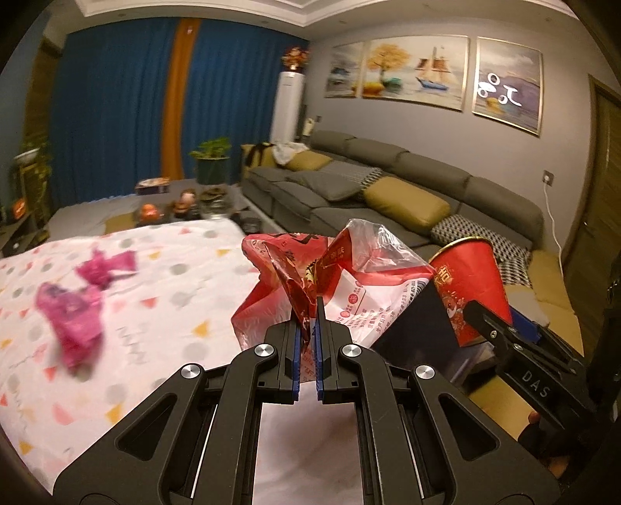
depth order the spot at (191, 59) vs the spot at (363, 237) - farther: spot at (191, 59)
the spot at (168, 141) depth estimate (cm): 236
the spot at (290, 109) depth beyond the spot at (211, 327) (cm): 253
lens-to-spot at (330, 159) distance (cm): 230
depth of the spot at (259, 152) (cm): 250
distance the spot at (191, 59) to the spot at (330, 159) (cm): 225
